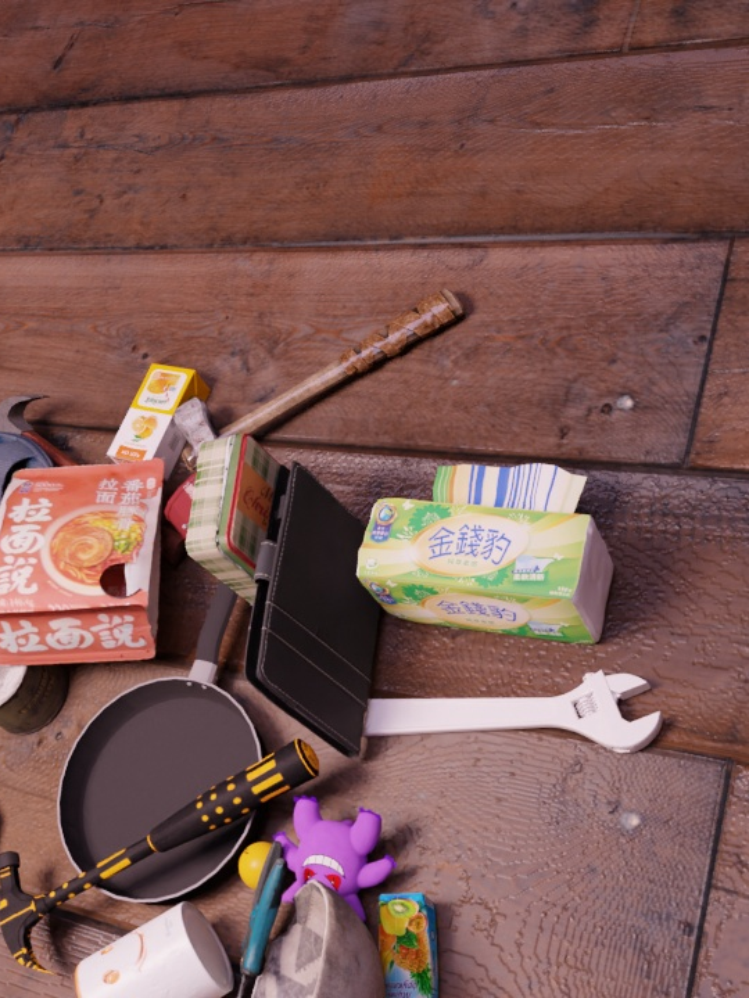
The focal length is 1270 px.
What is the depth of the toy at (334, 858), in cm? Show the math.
Opposite edges: (273, 836), (395, 864)
Real size ≈ 10.2 cm
Size in the image = √((395 − 273)² + (864 − 836)²) = 125 px
Depth = focal length × real size ÷ size in the image = 1270 × 10.2 ÷ 125 = 103.6 cm
